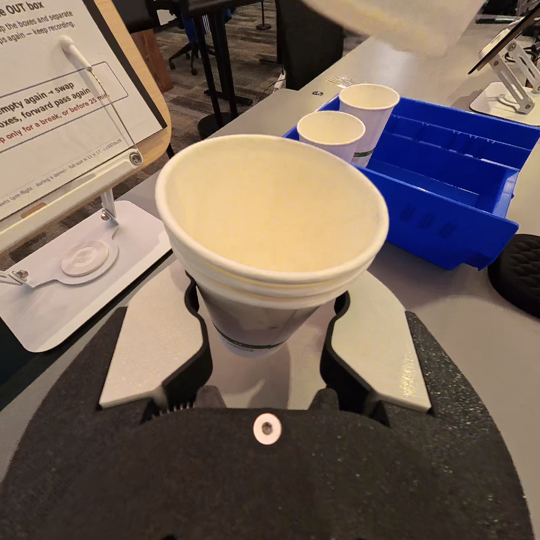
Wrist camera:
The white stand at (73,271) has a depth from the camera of 31.0 cm.
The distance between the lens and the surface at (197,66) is 278.8 cm.
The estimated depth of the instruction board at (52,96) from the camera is 18.7 cm.
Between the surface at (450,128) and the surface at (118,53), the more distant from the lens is the surface at (450,128).
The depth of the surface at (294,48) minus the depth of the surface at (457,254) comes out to 58.7 cm.
